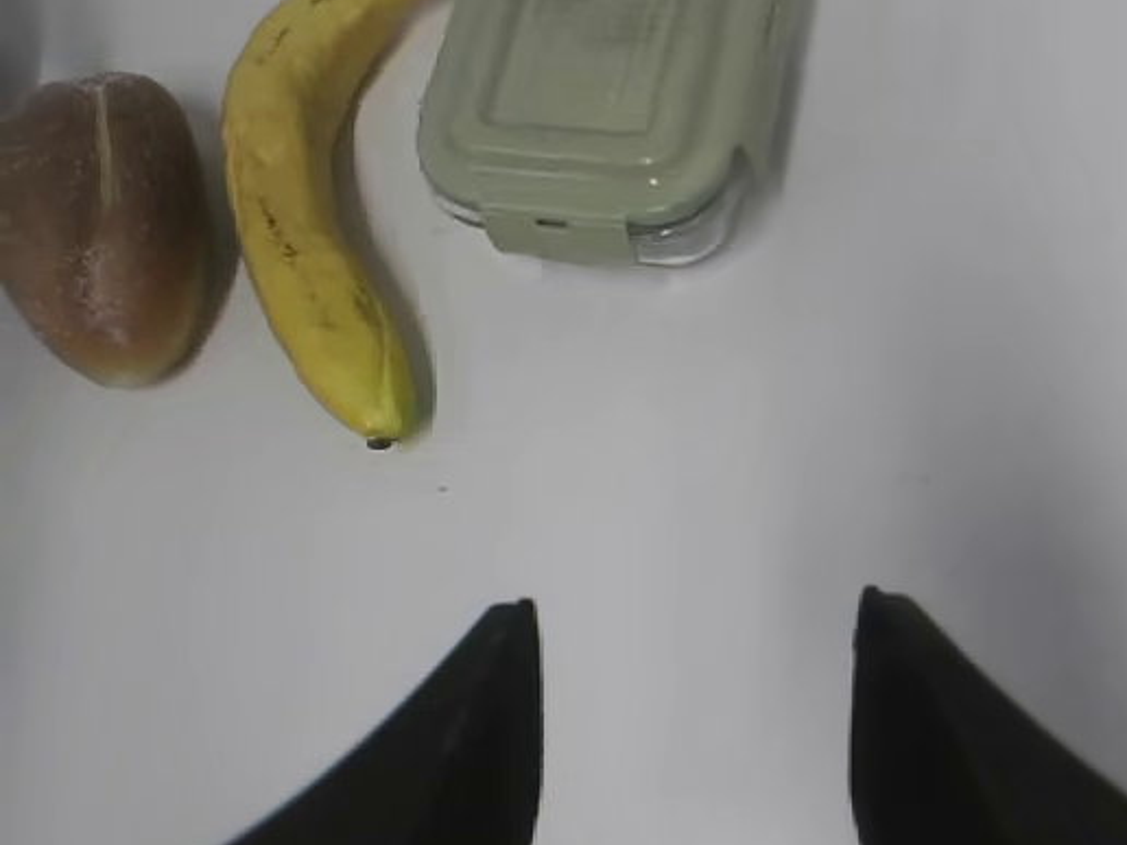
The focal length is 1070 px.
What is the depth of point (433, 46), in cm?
41.8
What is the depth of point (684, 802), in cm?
31.1
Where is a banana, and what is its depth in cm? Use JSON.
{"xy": [298, 75], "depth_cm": 37.6}
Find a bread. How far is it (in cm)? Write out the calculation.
Pixel: (103, 206)
Edge pixels: (105, 75), (105, 385)
Span in the image = 385 - 75 = 310 px
Real span ≈ 10.5 cm
Distance = focal length · real span / span in the image = 1070 · 10.5 / 310 = 36.2 cm
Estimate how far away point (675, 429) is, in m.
0.350
